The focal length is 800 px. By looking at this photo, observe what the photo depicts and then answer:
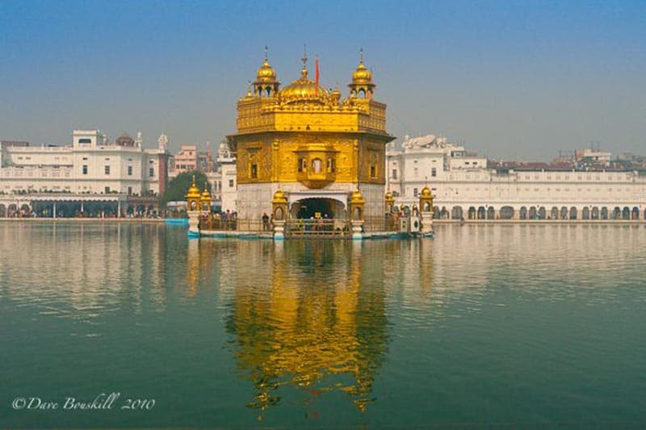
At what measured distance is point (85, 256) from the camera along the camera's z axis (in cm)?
3278

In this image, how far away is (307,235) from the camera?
45.2 m

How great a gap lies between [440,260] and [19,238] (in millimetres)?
29645

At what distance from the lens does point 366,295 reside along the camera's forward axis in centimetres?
1944

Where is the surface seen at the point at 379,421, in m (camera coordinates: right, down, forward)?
(0.67, 2.45, 9.48)

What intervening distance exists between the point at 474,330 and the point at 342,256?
16673 mm

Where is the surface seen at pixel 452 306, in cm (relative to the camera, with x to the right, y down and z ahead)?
(290, 204, 1788)

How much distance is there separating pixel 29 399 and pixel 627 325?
11152 millimetres

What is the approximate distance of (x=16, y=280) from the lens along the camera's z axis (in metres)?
22.9

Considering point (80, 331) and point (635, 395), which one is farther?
point (80, 331)

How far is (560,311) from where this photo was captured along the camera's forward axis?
1739 cm

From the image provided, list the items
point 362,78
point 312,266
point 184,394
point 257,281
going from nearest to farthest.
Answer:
point 184,394 → point 257,281 → point 312,266 → point 362,78

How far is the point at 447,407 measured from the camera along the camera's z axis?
10.0 metres

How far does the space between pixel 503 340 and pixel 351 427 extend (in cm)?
558

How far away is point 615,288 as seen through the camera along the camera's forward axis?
71.6 ft

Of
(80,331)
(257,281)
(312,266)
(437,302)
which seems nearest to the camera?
(80,331)

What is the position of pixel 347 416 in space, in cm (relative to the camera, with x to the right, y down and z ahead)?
(30, 243, 961)

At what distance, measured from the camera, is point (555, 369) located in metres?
12.0

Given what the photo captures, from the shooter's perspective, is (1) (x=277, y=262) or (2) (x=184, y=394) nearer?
(2) (x=184, y=394)

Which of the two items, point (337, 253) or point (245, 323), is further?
point (337, 253)

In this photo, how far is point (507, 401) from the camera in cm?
1027

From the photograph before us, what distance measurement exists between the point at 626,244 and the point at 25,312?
124 ft

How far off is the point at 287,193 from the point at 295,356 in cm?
3509
